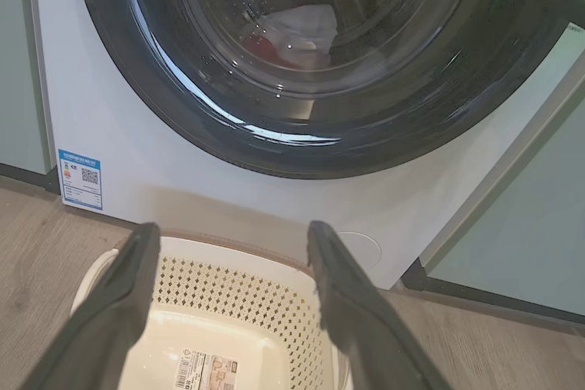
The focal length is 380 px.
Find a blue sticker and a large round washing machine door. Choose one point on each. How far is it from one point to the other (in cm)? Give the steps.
Blue sticker: at (78, 180), depth ≈ 61.8 cm
Large round washing machine door: at (292, 154), depth ≈ 46.6 cm
Offset across the image ≈ 33.2 cm
Depth offset = 61.8 − 46.6 = 15.2 cm
Distance = √(offset across the image² + depth offset²) = √(33.2² + 15.2²) = 36.5 cm
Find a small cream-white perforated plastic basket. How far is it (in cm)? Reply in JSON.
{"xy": [233, 292], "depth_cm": 55.3}
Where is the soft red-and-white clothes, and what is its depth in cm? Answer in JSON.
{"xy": [296, 30], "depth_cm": 42.6}
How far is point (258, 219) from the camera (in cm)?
60.8
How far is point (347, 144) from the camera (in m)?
0.446
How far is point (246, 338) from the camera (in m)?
0.566
